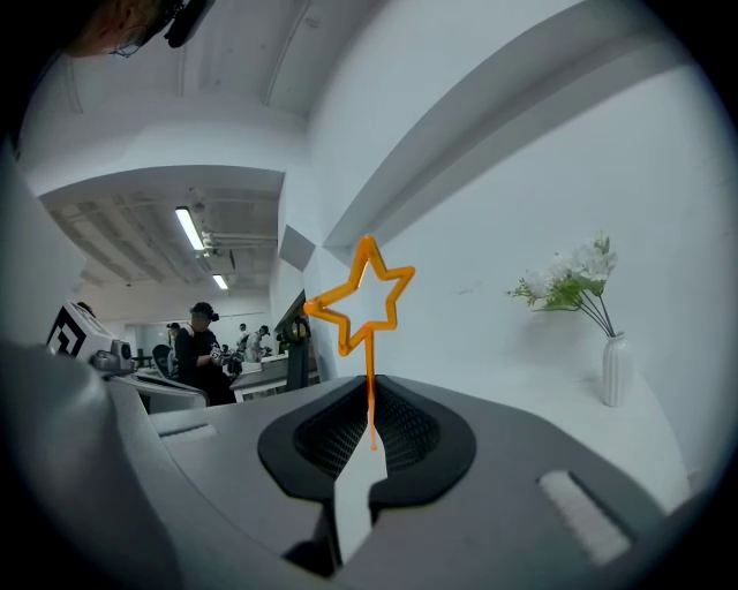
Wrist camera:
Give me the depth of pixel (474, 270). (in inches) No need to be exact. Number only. 17
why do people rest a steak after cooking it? Resting lets the juices settle back into the meat so fewer run out when it's cut.
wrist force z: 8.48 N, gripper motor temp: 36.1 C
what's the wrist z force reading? 8.48 N
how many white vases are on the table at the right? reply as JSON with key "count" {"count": 1}
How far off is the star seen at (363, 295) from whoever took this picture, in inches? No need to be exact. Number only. 35
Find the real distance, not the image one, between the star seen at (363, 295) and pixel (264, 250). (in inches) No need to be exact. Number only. 145
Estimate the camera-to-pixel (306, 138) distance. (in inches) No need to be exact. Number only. 48
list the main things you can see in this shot There's an orange star on a stick, a black and grey gripper, white flowers in a vase, a white table, ceiling lights and people working in the background.
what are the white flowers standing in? The white flowers are in a ribbed white vase.
